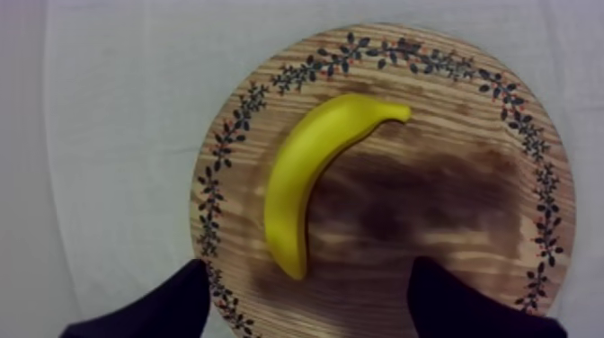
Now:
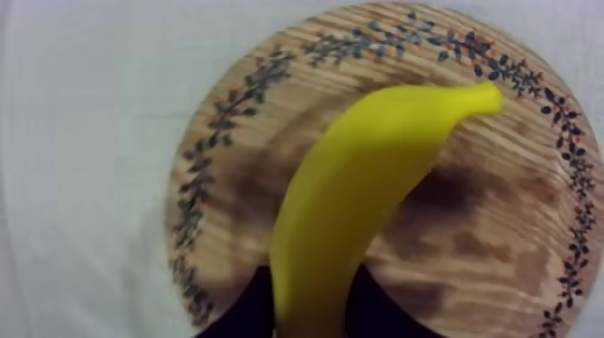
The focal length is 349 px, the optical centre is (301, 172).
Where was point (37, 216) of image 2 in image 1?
[89, 249]
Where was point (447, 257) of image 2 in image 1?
[421, 233]
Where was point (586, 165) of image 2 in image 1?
[536, 130]
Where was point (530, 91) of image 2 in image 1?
[465, 75]
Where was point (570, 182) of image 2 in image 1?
[523, 148]
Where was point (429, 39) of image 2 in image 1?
[367, 52]
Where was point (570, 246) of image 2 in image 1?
[538, 207]
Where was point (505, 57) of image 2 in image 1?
[436, 51]
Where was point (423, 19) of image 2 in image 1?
[360, 37]
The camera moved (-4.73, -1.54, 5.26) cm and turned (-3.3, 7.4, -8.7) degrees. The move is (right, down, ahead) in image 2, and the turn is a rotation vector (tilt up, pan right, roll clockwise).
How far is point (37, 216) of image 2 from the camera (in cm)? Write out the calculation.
Same point in image 1: (89, 249)
Lens distortion: too large to triangulate
Depth ≈ 29.3 cm
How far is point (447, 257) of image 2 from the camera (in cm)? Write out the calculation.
Same point in image 1: (421, 233)
Lens distortion: too large to triangulate
Depth ≈ 21.7 cm
